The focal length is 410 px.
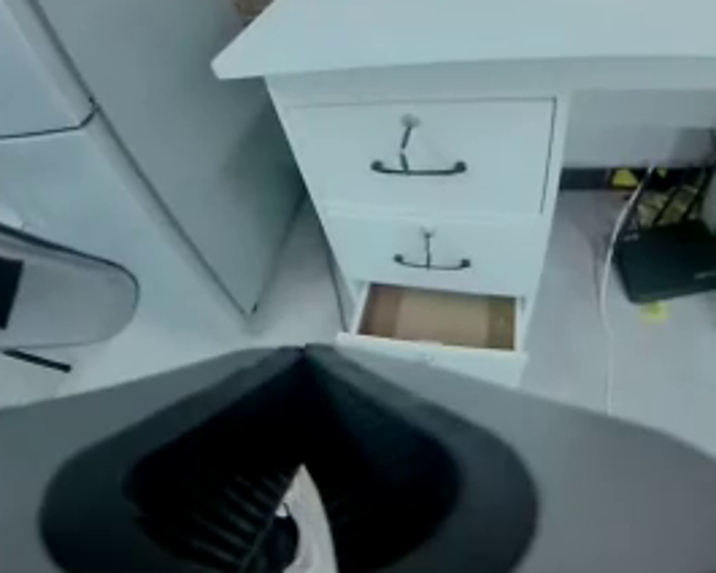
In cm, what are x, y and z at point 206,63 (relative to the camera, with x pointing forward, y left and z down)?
(69.6, 30.7, -43.6)

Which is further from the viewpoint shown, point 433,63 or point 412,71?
point 412,71

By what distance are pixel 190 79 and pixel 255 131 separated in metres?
0.275

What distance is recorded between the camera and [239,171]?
88.2 centimetres

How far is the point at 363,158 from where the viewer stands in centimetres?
48.3

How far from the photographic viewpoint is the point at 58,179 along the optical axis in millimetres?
598

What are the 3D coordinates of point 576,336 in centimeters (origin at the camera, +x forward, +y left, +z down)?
(87.3, -46.5, 12.6)

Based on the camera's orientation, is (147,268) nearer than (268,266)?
Yes

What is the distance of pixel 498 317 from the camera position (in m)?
0.829

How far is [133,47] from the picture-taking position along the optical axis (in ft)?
1.677

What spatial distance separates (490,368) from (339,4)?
0.579m

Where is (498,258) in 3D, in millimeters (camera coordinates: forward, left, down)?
(591, -202, -34)

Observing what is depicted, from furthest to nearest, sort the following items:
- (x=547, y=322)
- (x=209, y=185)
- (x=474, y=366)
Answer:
(x=547, y=322)
(x=209, y=185)
(x=474, y=366)

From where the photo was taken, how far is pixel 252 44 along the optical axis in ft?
1.195

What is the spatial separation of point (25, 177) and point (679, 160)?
4.900 feet

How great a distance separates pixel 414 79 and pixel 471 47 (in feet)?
0.313

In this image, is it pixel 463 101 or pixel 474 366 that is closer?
pixel 463 101

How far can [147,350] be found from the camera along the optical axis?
3.520 feet

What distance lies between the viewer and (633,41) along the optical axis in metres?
0.247

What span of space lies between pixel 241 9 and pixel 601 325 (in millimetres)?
1125

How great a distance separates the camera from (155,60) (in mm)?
563

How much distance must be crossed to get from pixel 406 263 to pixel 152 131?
18.69 inches

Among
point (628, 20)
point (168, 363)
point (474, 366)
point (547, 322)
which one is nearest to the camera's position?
point (628, 20)
